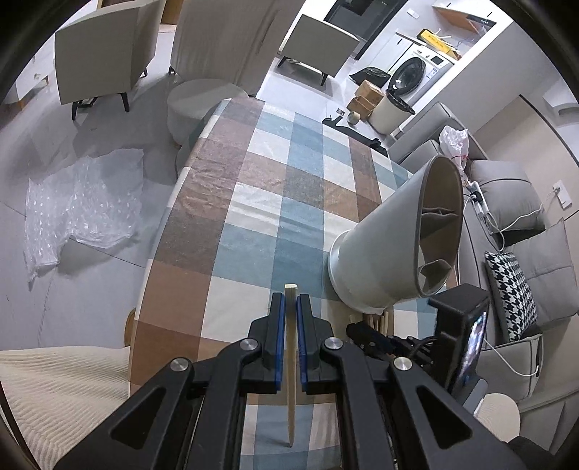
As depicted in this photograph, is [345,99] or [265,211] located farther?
[345,99]

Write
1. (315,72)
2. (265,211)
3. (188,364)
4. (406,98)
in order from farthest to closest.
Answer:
(315,72) > (406,98) > (265,211) > (188,364)

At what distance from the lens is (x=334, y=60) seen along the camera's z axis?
111.1 centimetres

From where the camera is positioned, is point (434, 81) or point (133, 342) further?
point (434, 81)

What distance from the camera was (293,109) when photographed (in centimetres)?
102.0

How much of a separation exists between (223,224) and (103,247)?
44.8 cm

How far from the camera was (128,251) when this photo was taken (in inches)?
18.39

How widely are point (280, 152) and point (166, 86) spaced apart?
93.6cm

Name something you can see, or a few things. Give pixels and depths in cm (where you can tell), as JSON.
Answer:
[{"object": "lone chopstick", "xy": [290, 379]}, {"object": "checked worktop", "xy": [254, 217], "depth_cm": 25.9}]

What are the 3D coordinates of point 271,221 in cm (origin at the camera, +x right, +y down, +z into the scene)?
(-2.1, -3.1, 26.8)

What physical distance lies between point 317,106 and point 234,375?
140.3cm

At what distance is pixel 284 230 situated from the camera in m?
0.270

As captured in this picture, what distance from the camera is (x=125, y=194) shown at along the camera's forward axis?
1.654 feet

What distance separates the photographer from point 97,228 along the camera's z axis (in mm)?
426

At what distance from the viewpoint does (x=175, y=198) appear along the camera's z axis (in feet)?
0.743

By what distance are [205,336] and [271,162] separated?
245mm

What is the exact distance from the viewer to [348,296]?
245 millimetres

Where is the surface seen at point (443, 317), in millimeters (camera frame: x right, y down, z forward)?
(101, 47, 115)
